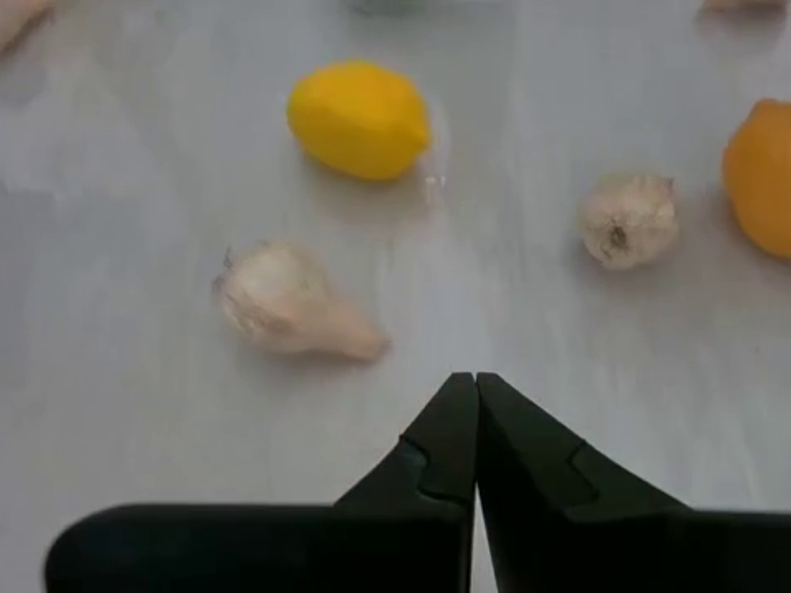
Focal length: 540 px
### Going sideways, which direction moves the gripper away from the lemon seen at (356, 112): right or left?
right

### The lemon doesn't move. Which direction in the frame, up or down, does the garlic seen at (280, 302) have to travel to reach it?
up

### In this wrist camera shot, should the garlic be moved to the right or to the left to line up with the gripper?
right

